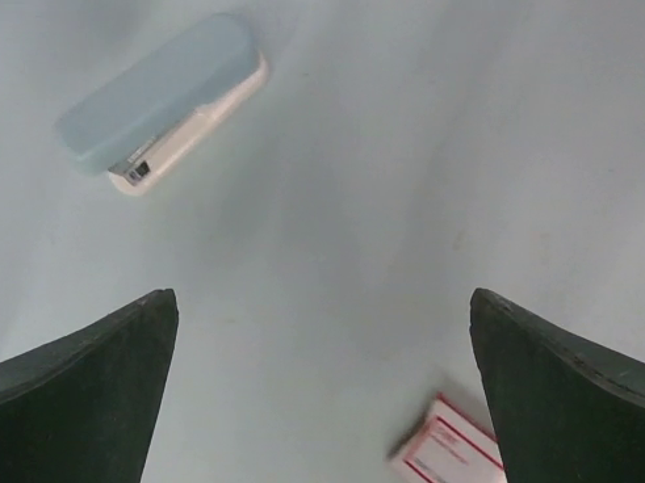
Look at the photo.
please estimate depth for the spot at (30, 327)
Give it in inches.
about 11.5 in

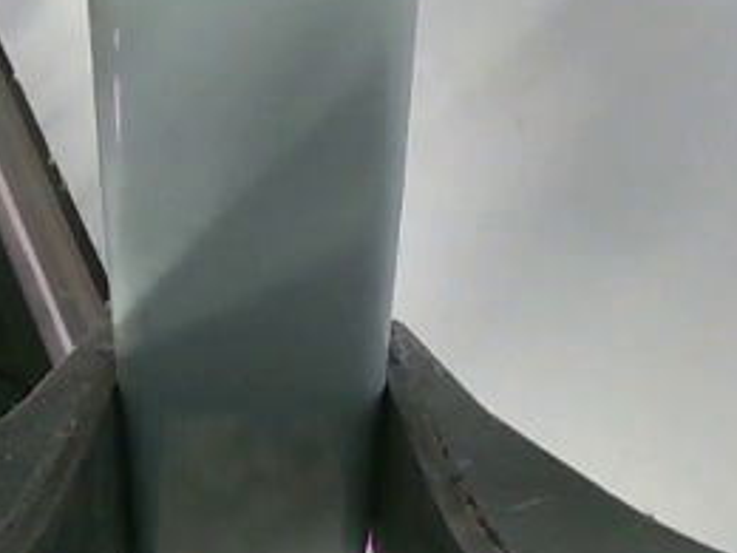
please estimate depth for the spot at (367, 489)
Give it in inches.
about 4.8 in

